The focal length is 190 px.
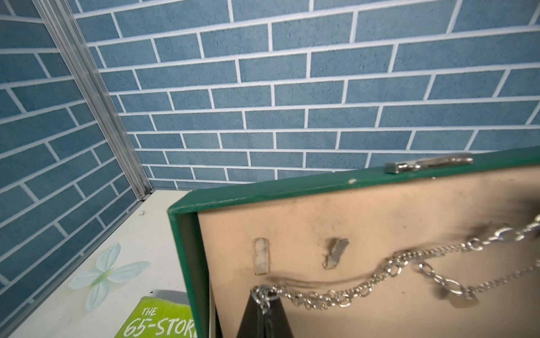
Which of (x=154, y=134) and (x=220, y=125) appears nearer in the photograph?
(x=220, y=125)

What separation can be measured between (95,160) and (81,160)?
0.026 meters

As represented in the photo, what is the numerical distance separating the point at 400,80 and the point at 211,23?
0.314m

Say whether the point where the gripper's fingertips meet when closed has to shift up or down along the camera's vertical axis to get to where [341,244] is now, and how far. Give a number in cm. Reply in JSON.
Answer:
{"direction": "up", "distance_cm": 2.0}

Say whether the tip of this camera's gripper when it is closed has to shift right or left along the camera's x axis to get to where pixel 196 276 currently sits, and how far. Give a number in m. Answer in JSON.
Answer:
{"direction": "left", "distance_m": 0.033}

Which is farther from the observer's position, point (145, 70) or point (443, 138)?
point (145, 70)

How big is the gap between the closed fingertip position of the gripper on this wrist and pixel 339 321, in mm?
53

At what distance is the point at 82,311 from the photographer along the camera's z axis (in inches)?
10.32

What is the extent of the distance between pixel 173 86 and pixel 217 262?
38.3 cm

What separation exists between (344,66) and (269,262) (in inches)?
12.35

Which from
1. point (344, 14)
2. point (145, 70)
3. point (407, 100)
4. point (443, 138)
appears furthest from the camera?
point (145, 70)

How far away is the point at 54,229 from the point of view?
0.359m

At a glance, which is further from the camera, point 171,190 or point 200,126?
point 171,190

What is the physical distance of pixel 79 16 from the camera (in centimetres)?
33.8

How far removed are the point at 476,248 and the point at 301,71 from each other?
0.299 meters

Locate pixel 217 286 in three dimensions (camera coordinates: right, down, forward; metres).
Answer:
(-0.025, 0.053, 0.102)

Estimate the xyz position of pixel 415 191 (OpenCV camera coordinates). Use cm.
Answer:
(7.0, 0.4, 8.7)

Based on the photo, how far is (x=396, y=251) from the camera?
96 millimetres

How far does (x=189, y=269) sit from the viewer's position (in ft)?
0.285

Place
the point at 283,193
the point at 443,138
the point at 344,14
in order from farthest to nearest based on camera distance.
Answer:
the point at 443,138
the point at 344,14
the point at 283,193

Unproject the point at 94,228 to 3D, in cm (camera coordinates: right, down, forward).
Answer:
(-38.5, 9.8, 42.8)

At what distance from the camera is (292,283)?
103 mm

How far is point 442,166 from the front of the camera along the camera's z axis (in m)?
0.079

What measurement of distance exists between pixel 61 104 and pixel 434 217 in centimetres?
56.3

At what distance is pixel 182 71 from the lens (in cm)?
35.6

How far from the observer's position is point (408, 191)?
87mm

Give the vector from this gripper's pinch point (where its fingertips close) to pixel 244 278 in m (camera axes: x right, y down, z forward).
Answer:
(-0.010, -0.002, 0.006)
